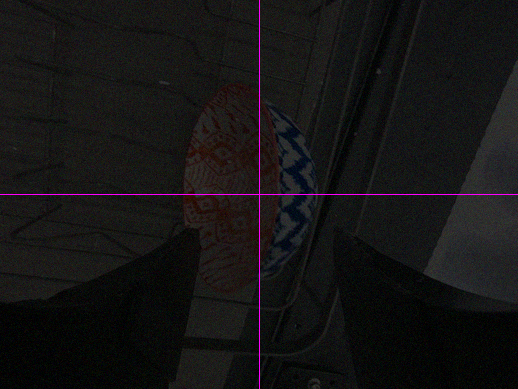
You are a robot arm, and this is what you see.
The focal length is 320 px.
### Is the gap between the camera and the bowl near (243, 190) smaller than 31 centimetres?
yes

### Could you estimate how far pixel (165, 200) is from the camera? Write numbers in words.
twenty-six centimetres

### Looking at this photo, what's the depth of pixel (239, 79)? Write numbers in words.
twenty-four centimetres

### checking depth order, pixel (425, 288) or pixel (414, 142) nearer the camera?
pixel (425, 288)

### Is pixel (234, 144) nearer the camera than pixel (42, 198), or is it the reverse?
pixel (234, 144)

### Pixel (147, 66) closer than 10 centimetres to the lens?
no

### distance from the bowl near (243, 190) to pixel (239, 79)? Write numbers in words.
ten centimetres

